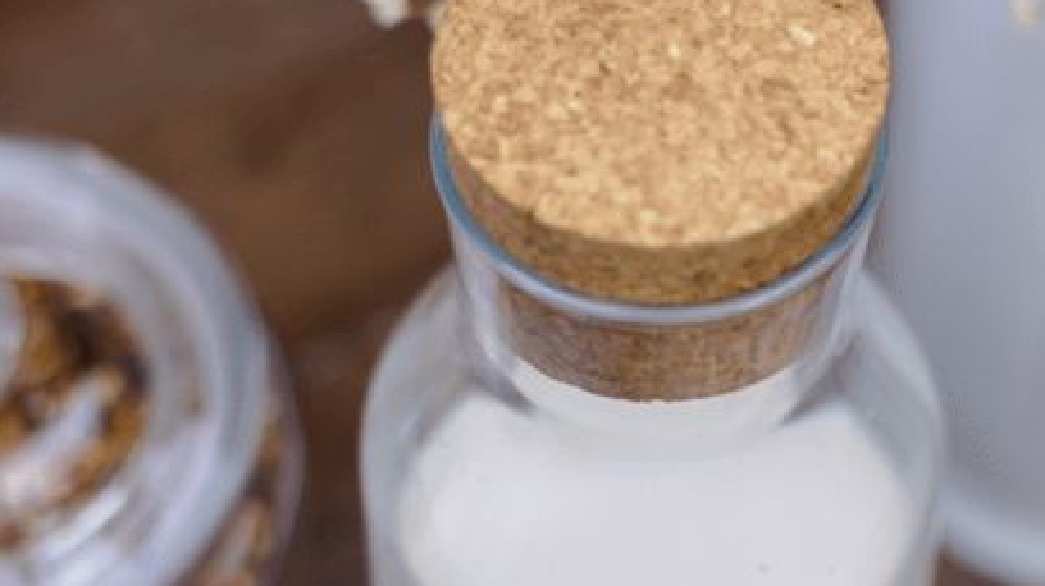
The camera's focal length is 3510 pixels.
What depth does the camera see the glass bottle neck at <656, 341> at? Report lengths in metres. roughly 0.421 m
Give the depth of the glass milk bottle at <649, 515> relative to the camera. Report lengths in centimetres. roughly 46.8 cm
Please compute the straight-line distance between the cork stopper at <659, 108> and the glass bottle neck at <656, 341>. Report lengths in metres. roughly 0.028 m
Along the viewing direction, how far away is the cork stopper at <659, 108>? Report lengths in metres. roughly 0.416 m
